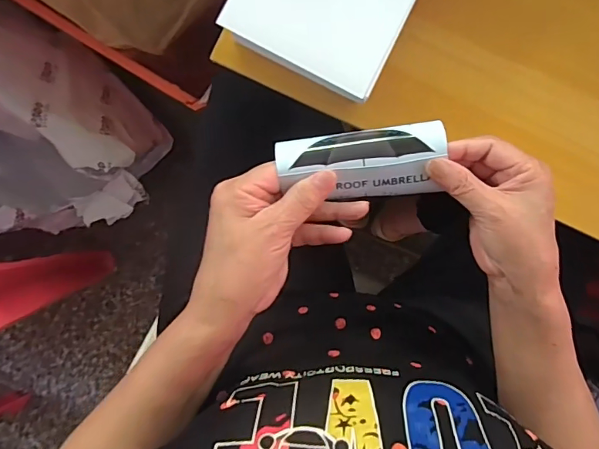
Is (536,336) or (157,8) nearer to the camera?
(536,336)

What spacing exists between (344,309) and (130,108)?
58.5 cm

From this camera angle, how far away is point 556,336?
0.323 metres

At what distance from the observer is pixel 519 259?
294 millimetres

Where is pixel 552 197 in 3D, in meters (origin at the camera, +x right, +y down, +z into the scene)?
(0.176, -0.019, 0.292)

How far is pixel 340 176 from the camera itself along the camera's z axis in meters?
0.315

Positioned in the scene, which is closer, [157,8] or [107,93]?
[157,8]

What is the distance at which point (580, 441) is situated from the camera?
1.129ft

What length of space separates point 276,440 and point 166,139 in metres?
0.712

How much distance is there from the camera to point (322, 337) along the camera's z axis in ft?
1.315

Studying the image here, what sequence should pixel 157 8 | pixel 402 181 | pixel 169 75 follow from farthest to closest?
pixel 169 75, pixel 157 8, pixel 402 181

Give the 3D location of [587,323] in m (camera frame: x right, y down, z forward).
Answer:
(0.521, 0.177, 0.778)

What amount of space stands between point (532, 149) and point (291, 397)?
0.983ft

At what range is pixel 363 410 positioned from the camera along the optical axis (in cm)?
28.3

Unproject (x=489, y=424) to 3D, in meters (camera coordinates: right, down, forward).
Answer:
(0.117, 0.119, 0.277)

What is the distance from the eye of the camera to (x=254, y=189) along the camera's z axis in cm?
30.9

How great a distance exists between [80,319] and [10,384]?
0.197m

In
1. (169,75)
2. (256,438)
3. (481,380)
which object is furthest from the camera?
(169,75)

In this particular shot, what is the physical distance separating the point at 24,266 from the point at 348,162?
25.20 inches

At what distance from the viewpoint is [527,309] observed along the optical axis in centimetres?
31.1

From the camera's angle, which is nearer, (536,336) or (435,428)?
(435,428)

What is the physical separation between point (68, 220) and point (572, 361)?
2.806 ft

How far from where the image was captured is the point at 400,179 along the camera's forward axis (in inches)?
12.41
